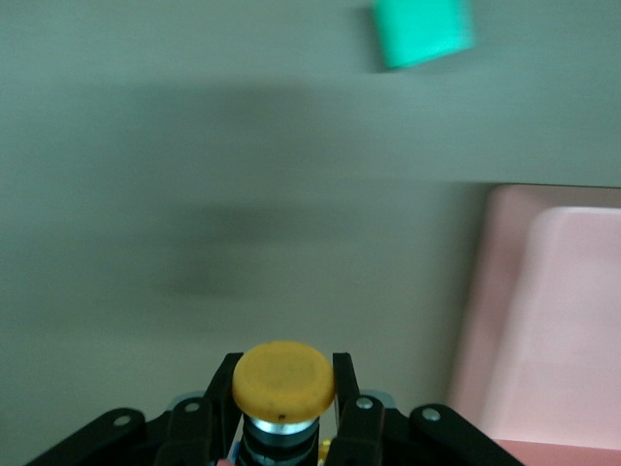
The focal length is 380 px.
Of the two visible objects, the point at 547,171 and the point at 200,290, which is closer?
the point at 547,171

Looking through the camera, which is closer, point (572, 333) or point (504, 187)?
point (504, 187)

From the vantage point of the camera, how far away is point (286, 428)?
5.28 inches

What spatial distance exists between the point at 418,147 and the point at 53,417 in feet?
1.810

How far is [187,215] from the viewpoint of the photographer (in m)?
0.365

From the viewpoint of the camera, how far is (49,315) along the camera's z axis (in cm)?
42.1

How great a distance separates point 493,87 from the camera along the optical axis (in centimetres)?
30.4

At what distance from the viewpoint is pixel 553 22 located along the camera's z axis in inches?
11.16

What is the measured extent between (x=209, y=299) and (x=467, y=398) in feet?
0.931

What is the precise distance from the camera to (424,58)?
262 millimetres

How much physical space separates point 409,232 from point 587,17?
211 mm

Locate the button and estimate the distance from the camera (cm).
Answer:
(282, 378), 14.2 cm

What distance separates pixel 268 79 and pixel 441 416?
0.944ft

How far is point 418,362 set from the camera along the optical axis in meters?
0.406

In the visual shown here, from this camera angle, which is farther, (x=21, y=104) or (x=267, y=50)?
(x=21, y=104)

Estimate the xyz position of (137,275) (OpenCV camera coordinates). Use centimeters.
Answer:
(-18.5, 4.3, 39.4)

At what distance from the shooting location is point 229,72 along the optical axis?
315mm

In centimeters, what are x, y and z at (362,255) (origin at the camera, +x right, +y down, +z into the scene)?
(4.8, 2.1, 36.7)
